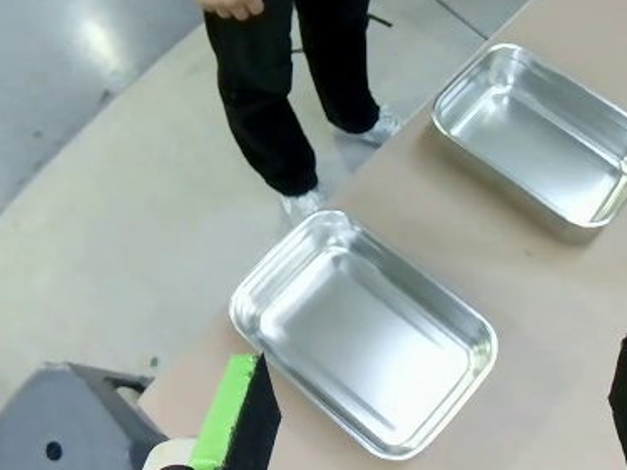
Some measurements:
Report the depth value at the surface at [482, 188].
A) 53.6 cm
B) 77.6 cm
A) 53.6 cm

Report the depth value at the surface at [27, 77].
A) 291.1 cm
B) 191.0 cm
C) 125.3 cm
B) 191.0 cm

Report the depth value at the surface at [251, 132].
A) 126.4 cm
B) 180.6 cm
A) 126.4 cm

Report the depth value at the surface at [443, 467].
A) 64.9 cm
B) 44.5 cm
B) 44.5 cm

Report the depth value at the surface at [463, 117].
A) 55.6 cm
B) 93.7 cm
A) 55.6 cm

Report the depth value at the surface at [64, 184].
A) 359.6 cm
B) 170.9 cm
B) 170.9 cm

